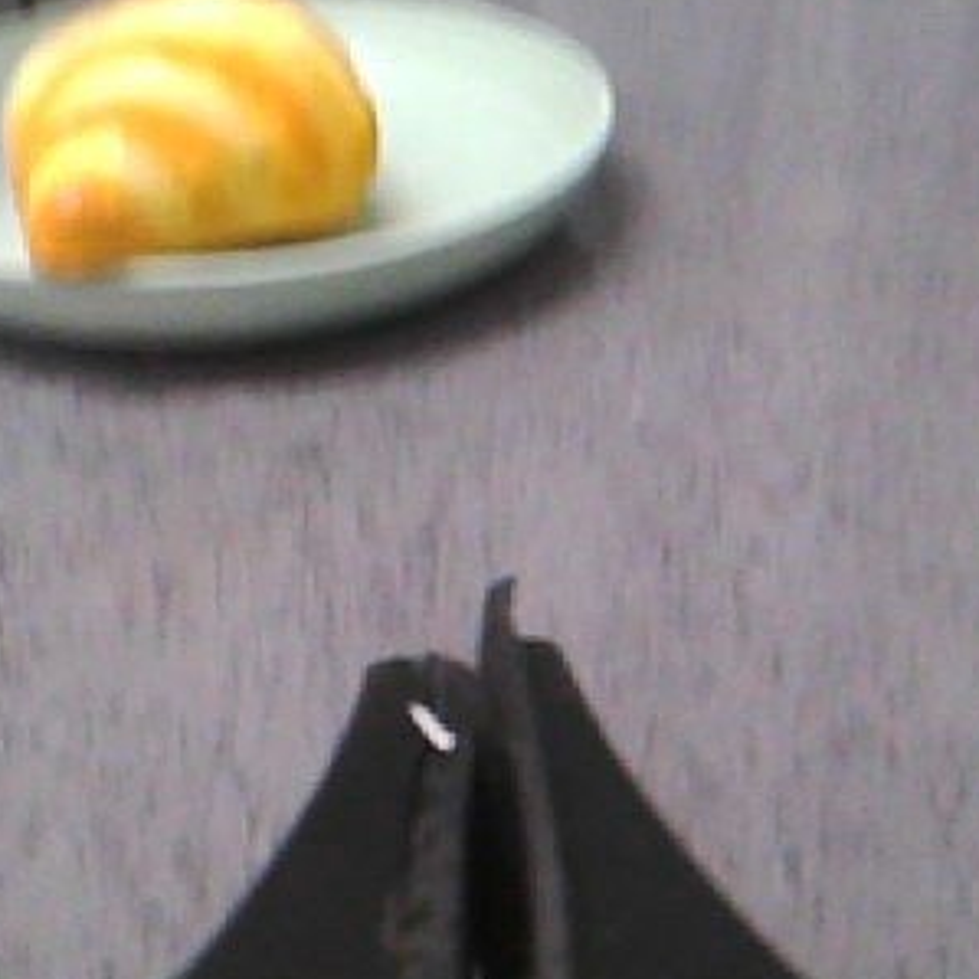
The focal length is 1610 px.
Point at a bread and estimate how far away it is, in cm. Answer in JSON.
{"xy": [191, 112], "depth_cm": 32.4}
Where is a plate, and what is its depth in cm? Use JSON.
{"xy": [496, 109], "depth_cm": 43.9}
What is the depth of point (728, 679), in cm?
24.5
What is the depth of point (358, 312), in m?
0.34
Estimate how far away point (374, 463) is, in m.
0.30
